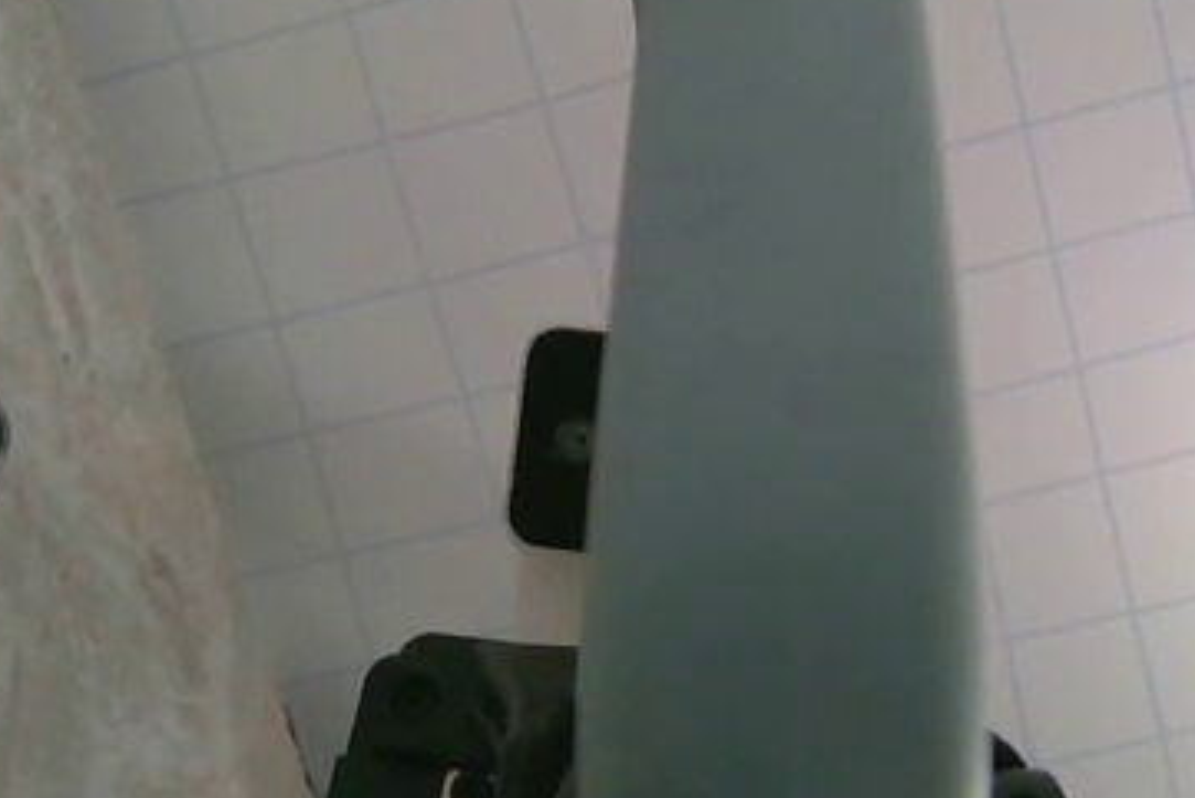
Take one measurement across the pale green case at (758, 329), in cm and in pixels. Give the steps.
True span ~ 1.4 cm
Opposite edges: (607, 329), (958, 329)
Span in pixels = 958 - 607 = 351 px
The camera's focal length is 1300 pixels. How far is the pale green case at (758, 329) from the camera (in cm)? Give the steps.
Depth = focal length * true span / span in pixels = 1300 * 1.4 / 351 = 5.2 cm
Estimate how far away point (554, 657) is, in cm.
21.8
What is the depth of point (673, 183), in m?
0.055
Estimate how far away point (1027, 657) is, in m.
0.723
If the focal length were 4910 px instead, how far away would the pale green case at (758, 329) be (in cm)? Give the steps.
Depth = focal length * true span / span in pixels = 4910 * 1.4 / 351 = 19.6 cm
